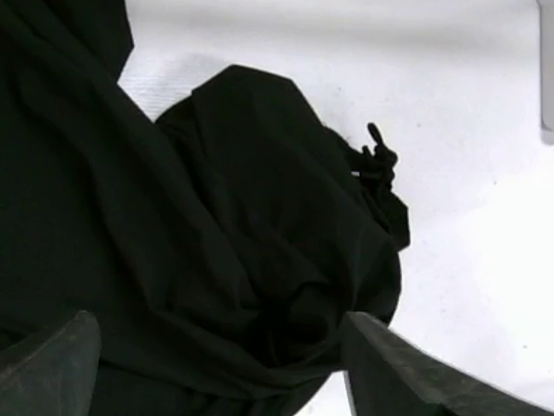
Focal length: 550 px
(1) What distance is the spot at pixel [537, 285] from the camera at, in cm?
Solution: 66.3cm from the camera.
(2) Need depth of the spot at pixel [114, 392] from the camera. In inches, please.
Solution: It's roughly 15.1in from the lens.
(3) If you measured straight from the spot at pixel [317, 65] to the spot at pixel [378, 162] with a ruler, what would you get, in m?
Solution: 0.114m or so.
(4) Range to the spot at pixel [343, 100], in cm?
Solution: Depth: 54.2cm.
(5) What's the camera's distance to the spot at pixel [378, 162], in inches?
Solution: Around 19.2in.
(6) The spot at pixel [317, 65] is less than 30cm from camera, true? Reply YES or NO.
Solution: NO.
